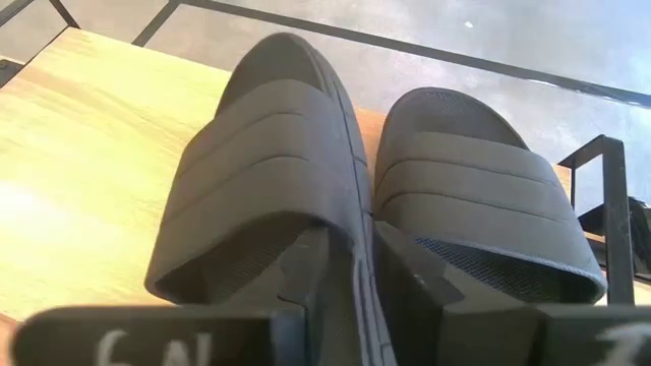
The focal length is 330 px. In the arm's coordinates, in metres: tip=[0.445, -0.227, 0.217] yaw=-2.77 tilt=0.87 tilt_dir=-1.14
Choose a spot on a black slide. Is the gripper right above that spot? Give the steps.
Black slide: at (270, 173)
Going straight down, the gripper lands at: (359, 238)
Offset right in the picture ≈ -0.030 m
Offset up in the picture ≈ 0.020 m
Picture right, in the arm's axes = (cos(yaw), sin(yaw)) = (cos(-2.77), sin(-2.77)) = (-0.932, -0.363)
Picture up, in the arm's axes = (-sin(yaw), cos(yaw)) = (0.363, -0.932)
Move = offset right * picture right + offset up * picture up = -0.030 * (-0.932, -0.363) + 0.020 * (0.363, -0.932) = (0.035, -0.008) m
Goal = tip + move = (0.445, -0.227) + (0.035, -0.008) = (0.480, -0.235) m
Distance to move = sqrt(0.035^2 + (-0.008)^2) = 0.036 m
Lined up (within 0.02 m)? 0.036 >= 0.02, so no
